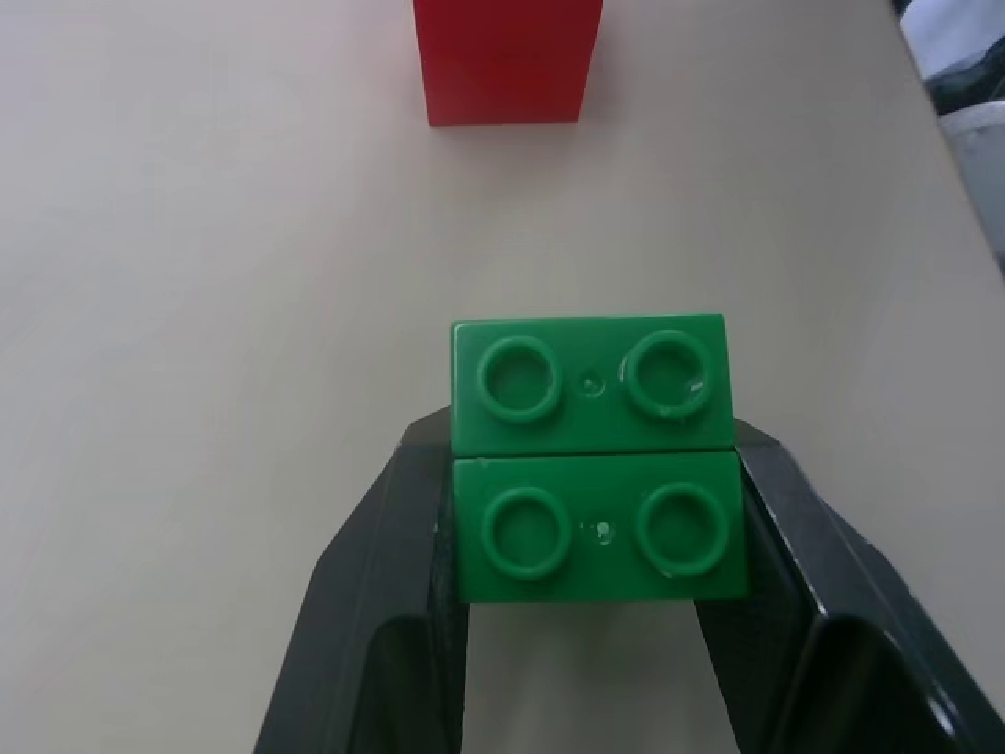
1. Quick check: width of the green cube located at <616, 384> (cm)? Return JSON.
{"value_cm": 1.7}
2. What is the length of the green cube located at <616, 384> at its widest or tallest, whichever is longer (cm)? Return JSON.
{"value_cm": 3.4}
